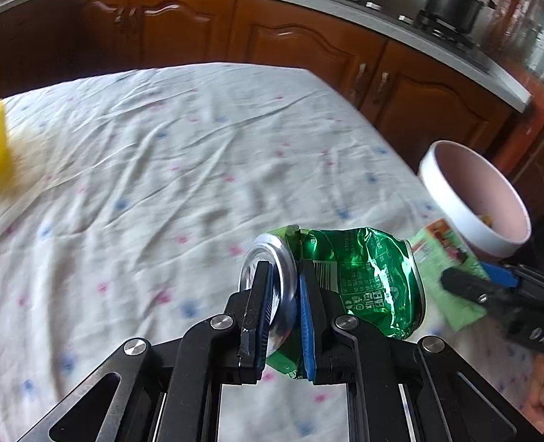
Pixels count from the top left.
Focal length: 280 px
Input: I'm wondering how far point (92, 85) is from point (155, 331). (in mm) Roughly is fine.
Output: approximately 358 millimeters
Input: Tell me how far it is between point (348, 191) and point (404, 39). (in mm) Roughly is fine.
Output: approximately 595 millimeters
Input: How far do you reckon point (138, 97) is from point (229, 217)? (in mm) Roughly is fine.
Output: approximately 224 millimeters
Input: Depth estimate for point (229, 217), please. (in mm) Roughly is fine.
Output: approximately 234 millimeters
